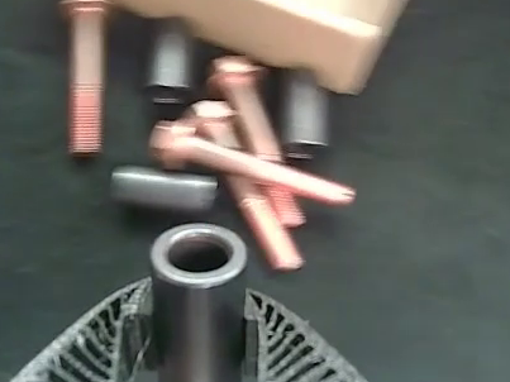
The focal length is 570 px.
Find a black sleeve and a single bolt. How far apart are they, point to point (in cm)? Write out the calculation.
Black sleeve: at (198, 318), depth ≈ 11.5 cm
Single bolt: at (81, 72), depth ≈ 24.8 cm
Gap across the image ≈ 9.6 cm
Depth gap = 24.8 − 11.5 = 13.3 cm
Straight-line distance = √(gap across the image² + depth gap²) = √(9.6² + 13.3²) = 16.4 cm
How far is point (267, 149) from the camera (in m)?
0.23
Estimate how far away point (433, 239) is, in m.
0.23
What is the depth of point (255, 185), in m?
0.23
